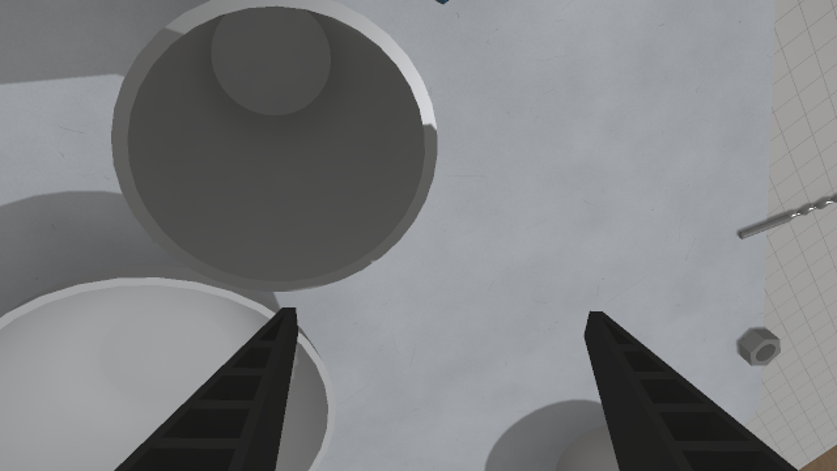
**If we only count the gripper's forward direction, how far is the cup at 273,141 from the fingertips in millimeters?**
90

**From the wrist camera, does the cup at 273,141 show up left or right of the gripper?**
left

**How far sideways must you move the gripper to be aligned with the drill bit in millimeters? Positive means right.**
189

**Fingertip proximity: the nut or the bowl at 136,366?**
bowl

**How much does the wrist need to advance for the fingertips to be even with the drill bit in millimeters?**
164

